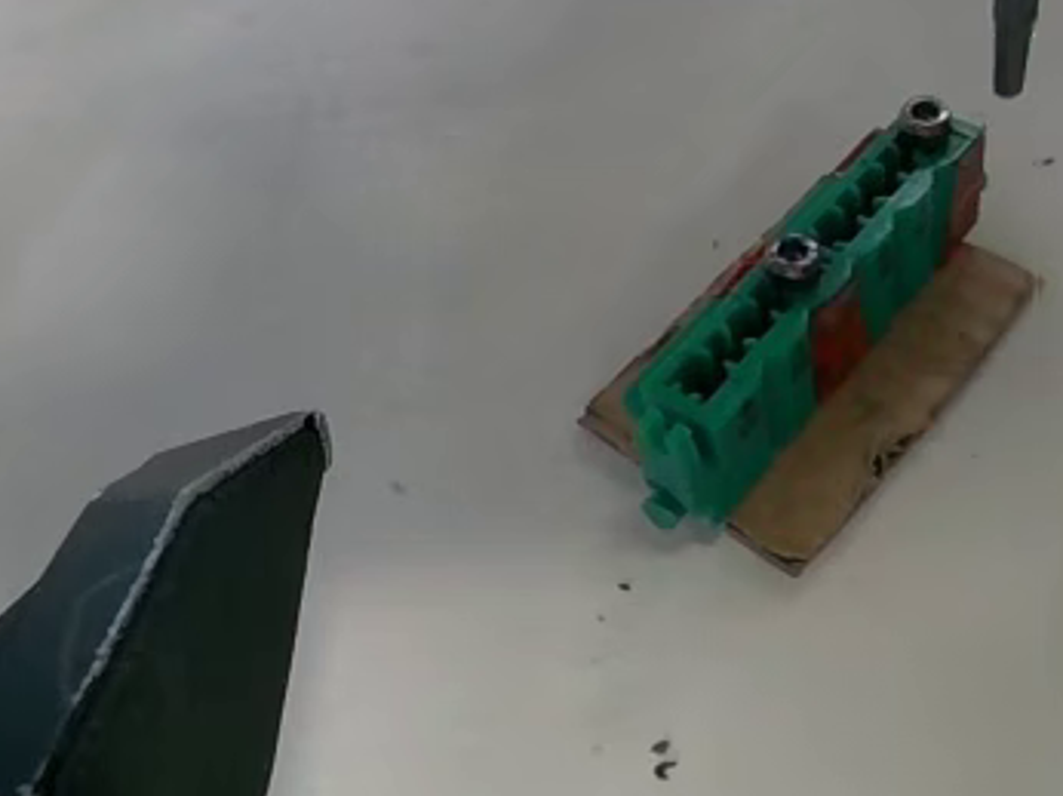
<question>Suppose two copies of the screw at pixel [791, 259] slid sideways at the same speed in opposite directions. Which way, right or left, is the one that exits the photo last going?</question>
<answer>left</answer>
<question>If the image centre were the origin and the x-axis pointed left, would the screw at pixel [791, 259]'s x value be negative or positive?</question>
<answer>negative</answer>
